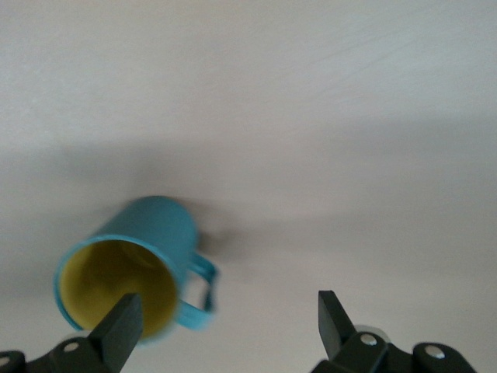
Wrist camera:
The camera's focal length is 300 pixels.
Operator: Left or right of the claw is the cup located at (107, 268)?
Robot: left
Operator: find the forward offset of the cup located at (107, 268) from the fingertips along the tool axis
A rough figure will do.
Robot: 0.08 meters
